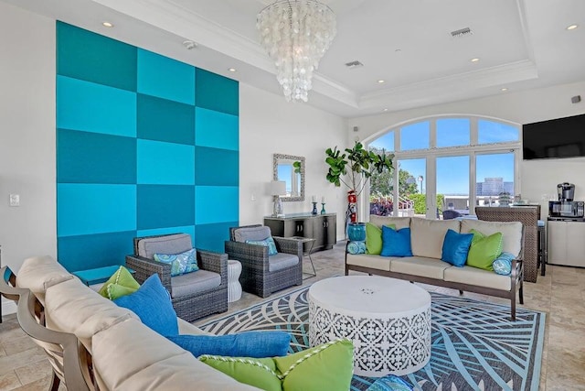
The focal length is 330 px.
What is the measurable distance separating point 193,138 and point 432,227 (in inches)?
144

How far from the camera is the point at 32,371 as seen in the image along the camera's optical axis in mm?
2393

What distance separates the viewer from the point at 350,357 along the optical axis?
98 cm

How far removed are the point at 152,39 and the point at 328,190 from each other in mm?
5004

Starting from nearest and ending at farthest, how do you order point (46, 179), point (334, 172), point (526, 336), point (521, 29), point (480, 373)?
point (480, 373)
point (526, 336)
point (46, 179)
point (521, 29)
point (334, 172)

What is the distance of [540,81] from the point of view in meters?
5.70

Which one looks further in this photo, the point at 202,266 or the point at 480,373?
the point at 202,266

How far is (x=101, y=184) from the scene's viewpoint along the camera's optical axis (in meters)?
4.06

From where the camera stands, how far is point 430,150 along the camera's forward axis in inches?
299

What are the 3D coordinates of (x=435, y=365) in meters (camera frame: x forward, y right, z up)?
(2.45, 1.05, -1.25)

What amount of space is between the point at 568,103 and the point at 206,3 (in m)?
6.24

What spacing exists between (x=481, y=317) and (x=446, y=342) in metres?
0.83

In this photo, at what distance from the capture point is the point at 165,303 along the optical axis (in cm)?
169

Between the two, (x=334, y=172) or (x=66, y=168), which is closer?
(x=66, y=168)

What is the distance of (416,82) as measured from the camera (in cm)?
675

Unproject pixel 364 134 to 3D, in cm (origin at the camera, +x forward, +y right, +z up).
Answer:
(833, 180, 153)

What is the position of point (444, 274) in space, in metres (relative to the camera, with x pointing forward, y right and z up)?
(3.65, 1.67, -0.86)

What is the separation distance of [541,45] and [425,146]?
137 inches

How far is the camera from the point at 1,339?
113 inches

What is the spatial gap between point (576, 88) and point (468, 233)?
13.7ft

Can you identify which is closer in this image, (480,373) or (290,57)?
(480,373)

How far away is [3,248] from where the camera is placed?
340 cm

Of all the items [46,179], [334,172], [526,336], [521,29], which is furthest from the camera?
[334,172]
